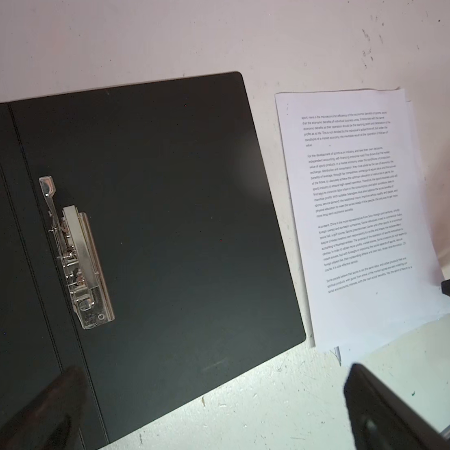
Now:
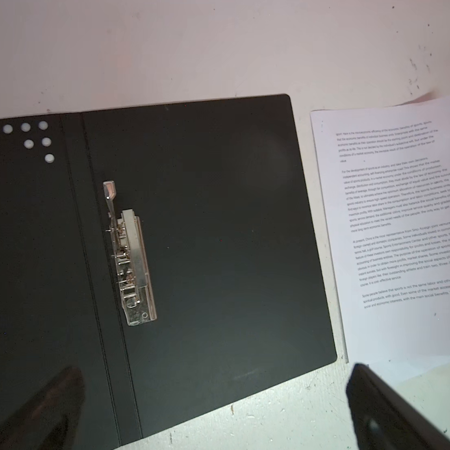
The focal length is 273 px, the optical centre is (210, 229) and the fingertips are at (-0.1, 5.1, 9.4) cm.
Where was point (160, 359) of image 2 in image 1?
[121, 360]
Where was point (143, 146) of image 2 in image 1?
[84, 136]
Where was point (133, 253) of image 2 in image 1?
[80, 253]
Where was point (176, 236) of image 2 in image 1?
[128, 231]
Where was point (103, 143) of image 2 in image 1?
[37, 136]
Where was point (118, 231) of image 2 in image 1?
[62, 231]
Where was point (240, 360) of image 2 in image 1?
[207, 351]
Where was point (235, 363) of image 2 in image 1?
[203, 355]
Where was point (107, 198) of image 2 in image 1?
[46, 195]
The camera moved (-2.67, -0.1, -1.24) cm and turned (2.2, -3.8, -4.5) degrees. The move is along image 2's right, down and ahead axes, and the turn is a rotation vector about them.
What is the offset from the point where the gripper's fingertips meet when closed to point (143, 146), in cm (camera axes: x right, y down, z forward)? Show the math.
In image 1: (84, 136)
Lens distortion: small
Without the rotation = (84, 136) rotated by (-2.2, 3.8, 4.5) degrees = (114, 141)
Parallax in x = 114 - 143 = -29 px
Pixels from centre = 114 - 210 = -96 px
Depth = (focal length × move right - pixels from centre × move ahead) / parallax = (273 × (-2.67) - (-96) × (-1.24)) / (-29) = (-728.91 - 119.04) / (-29) = -847.95 / (-29) = 29.2 cm
Right of the camera ≈ -7.2 cm
Down from the camera ≈ -8.4 cm
From the fingertips = (right, down, depth) - fingertips = (-7.2, -8.4, 29.2) - (-0.1, 5.1, 9.4) = (-7.1, -13.5, 19.8) cm
Is that point where the fingertips would close? no
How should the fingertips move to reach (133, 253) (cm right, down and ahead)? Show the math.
In image 1: (80, 253)
Lens distortion: small
Without the rotation = (80, 253) rotated by (-2.2, 3.8, 4.5) degrees = (99, 253)
Parallax in x = 99 - 133 = -34 px
Pixels from centre = 99 - 210 = -111 px
Depth = (focal length × move right - pixels from centre × move ahead) / parallax = (273 × (-2.67) - (-111) × (-1.24)) / (-34) = (-728.91 - 137.64) / (-34) = -866.55 / (-34) = 25.5 cm
Right of the camera ≈ -7.3 cm
Down from the camera ≈ 2.1 cm
From the fingertips = (right, down, depth) - fingertips = (-7.3, 2.1, 25.5) - (-0.1, 5.1, 9.4) = (-7.2, -3.0, 16.1) cm
Is that point where the fingertips would close? no
